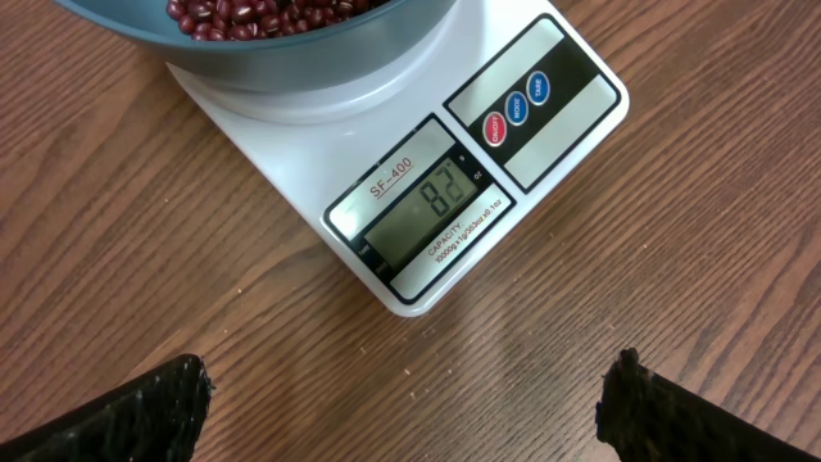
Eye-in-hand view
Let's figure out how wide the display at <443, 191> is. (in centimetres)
2.0
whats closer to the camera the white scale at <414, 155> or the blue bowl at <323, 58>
blue bowl
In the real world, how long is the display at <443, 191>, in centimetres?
5.1
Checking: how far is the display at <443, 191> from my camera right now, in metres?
0.183
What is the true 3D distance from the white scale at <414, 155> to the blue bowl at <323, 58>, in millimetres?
69
